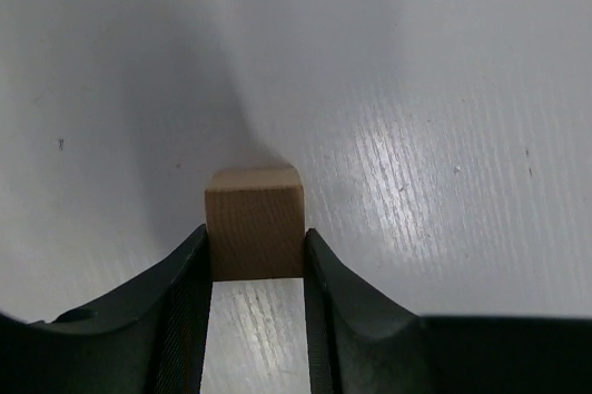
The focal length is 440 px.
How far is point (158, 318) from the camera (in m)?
0.078
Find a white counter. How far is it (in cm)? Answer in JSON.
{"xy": [445, 81], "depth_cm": 15.5}
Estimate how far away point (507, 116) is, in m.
0.159
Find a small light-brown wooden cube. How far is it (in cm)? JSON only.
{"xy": [254, 224], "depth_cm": 13.1}
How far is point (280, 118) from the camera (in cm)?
15.5
